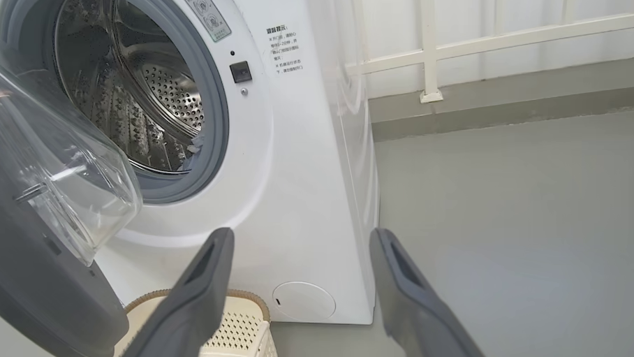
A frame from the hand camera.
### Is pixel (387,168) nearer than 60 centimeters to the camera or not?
Nope.

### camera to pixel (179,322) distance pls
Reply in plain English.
Close to 6.3 centimeters.

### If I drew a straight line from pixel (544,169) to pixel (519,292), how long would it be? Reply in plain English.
Looks like 41.5 centimeters.

